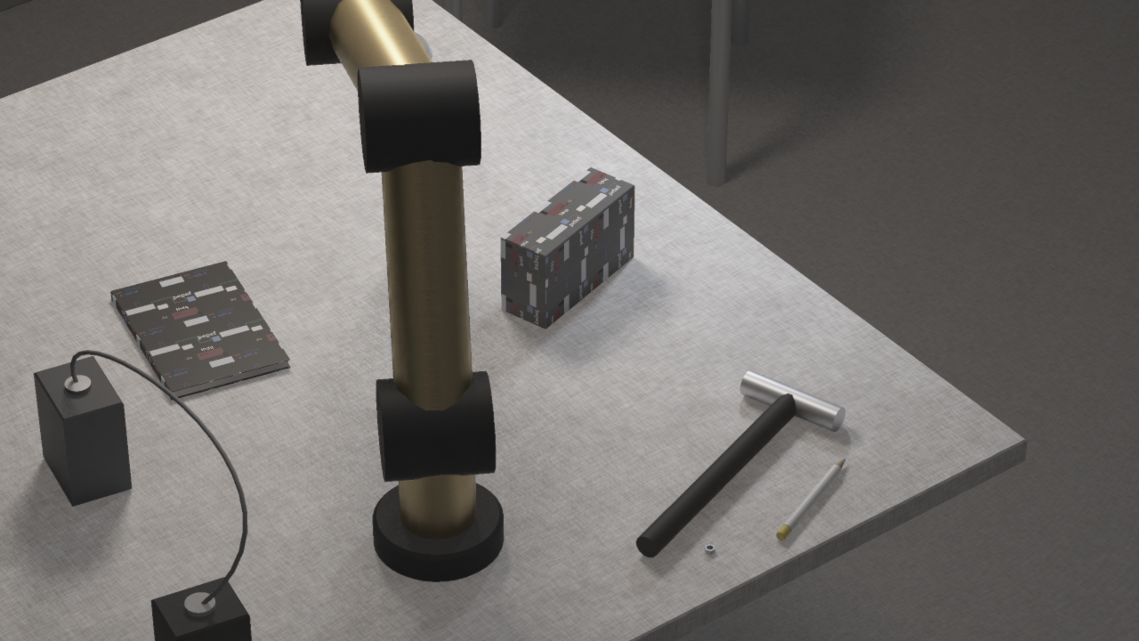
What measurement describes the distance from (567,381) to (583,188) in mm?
234

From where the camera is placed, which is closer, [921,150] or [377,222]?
[377,222]

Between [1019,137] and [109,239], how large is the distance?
1750 mm

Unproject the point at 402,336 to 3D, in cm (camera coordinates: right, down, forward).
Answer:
(-15.6, 1.5, 323.6)

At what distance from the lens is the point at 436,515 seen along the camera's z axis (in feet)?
10.880

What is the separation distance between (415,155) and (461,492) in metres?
0.353

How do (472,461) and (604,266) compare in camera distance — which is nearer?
(472,461)

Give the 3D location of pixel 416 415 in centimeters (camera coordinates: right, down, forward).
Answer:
(-14.3, 8.9, 324.9)

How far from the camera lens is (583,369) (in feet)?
11.821

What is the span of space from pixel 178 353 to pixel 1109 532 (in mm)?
1351

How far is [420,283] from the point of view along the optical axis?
3.207m

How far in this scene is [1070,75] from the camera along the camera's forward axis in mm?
5216

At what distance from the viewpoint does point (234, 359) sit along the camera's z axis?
11.806 ft

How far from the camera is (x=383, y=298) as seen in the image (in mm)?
3702

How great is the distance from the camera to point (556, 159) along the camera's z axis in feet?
12.835

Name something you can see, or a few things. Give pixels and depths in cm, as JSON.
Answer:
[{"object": "hammer", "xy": [740, 452], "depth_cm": 345.7}, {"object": "box", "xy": [567, 247], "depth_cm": 363.2}]

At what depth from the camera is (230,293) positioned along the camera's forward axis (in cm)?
369.0

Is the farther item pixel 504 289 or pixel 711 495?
pixel 504 289
